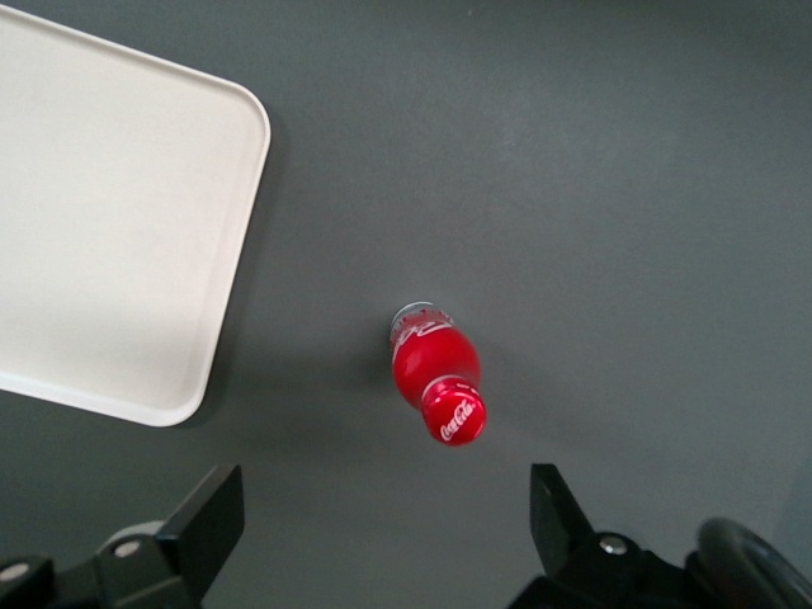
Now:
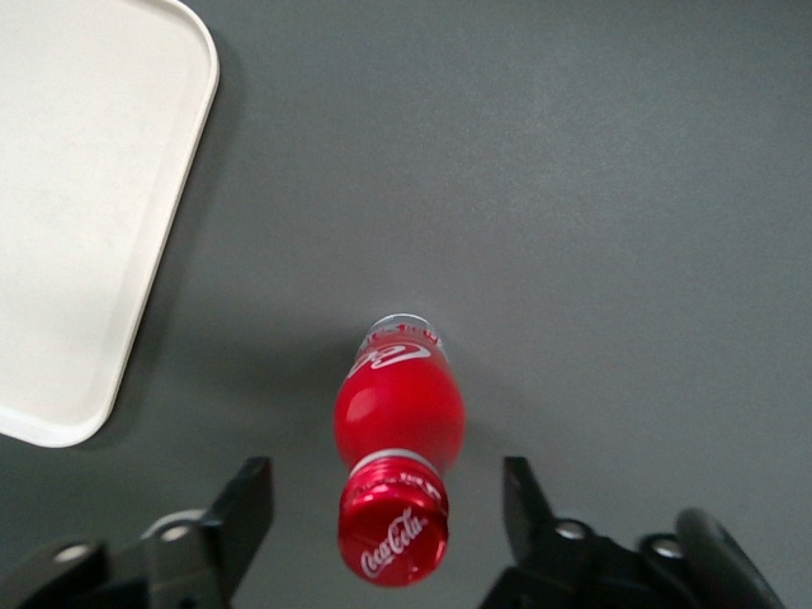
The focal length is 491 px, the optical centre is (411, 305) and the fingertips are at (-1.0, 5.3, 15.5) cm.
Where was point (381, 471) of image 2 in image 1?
[443, 386]
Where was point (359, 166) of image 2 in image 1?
[379, 195]
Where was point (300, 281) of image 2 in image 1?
[340, 284]
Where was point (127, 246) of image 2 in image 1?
[207, 268]
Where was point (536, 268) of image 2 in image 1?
[515, 260]
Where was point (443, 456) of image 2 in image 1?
[473, 380]
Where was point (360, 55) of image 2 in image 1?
[374, 112]
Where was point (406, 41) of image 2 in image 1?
[407, 99]
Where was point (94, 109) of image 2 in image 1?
[176, 167]
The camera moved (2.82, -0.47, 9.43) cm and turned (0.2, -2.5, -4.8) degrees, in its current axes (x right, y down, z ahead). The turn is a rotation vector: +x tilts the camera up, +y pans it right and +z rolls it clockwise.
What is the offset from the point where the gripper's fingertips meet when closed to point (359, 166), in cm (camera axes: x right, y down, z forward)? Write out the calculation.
Same point in image 1: (379, 195)
Lens distortion: small
Without the rotation = (379, 195) rotated by (-0.2, 2.5, 4.8) degrees = (410, 196)
Shift in x = 410 − 359 = 51 px
Pixels from centre = 410 − 411 = -1 px
Depth = (focal length × move right − pixels from centre × move ahead) / shift = (491 × 2.82 − (-1) × 9.43) / 51 = (1384.62 − (-9.43)) / 51 = 1394.05 / 51 = 27.3 cm
Right of the camera = (x − centre x) × depth / focal length = (359 − 411) × 27.3 / 491 = -2.9 cm
Down from the camera = (y − centre y) × depth / focal length = (166 − 305) × 27.3 / 491 = -7.7 cm
From the fingertips = (right, down, depth) − fingertips = (-2.9, -7.7, 27.3) − (-1.0, 5.3, 15.5) = (-1.9, -13.0, 11.8) cm
Is that point where the fingertips would close? no
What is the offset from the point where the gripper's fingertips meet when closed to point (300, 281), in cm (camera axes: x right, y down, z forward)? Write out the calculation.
Same point in image 1: (340, 284)
Lens distortion: small
Without the rotation = (340, 284) rotated by (-0.2, 2.5, 4.8) degrees = (364, 281)
Shift in x = 364 − 300 = 64 px
Pixels from centre = 364 − 411 = -47 px
Depth = (focal length × move right − pixels from centre × move ahead) / shift = (491 × 2.82 − (-47) × 9.43) / 64 = (1384.62 − (-443.21)) / 64 = 1827.83 / 64 = 28.6 cm
Right of the camera = (x − centre x) × depth / focal length = (300 − 411) × 28.6 / 491 = -6.5 cm
Down from the camera = (y − centre y) × depth / focal length = (281 − 305) × 28.6 / 491 = -1.4 cm
From the fingertips = (right, down, depth) − fingertips = (-6.5, -1.4, 28.6) − (-1.0, 5.3, 15.5) = (-5.5, -6.7, 13.1) cm
Is that point where the fingertips would close? no
